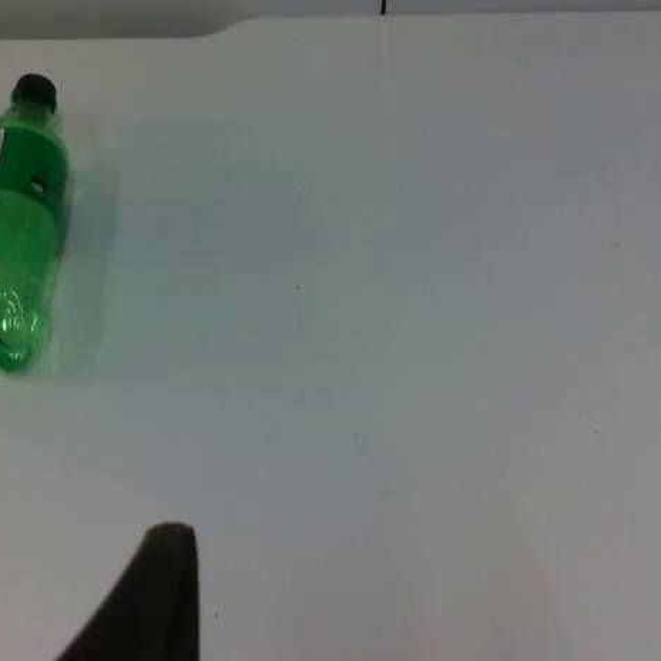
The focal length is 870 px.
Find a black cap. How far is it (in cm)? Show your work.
Pixel: (34, 90)
Endpoints: (16, 86), (56, 96)
Apparent size = √((56 − 16)² + (96 − 86)²) = 41 px
True size ≈ 2.7 cm
Distance = focal length × true size / apparent size = 870 × 2.7 / 41 = 57.3 cm
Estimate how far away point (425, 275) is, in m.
0.531
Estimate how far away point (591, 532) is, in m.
0.419
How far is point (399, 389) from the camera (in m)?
0.477
